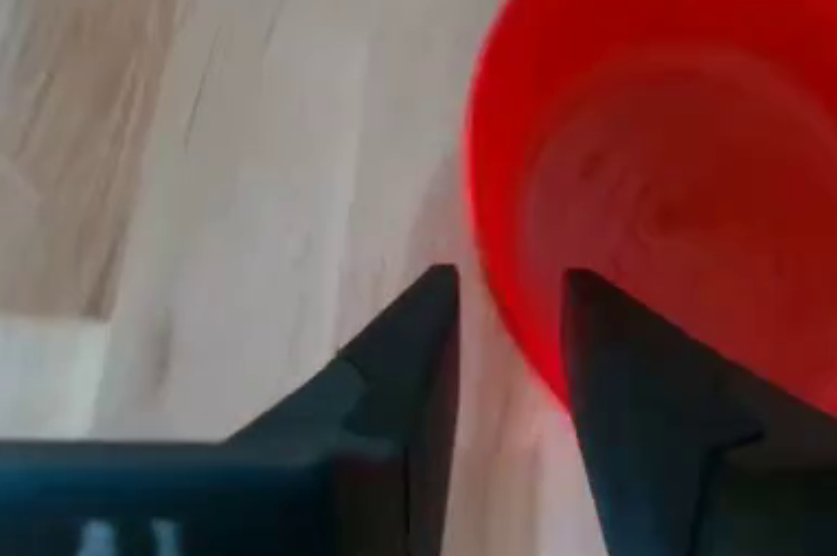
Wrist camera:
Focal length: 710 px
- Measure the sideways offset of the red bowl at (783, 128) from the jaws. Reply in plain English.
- I need to move sideways to line up with the red bowl at (783, 128), and the move is 52 millimeters to the right.
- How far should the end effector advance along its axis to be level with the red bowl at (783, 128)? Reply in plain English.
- The approach-axis offset between the TCP and the red bowl at (783, 128) is 35 millimeters.
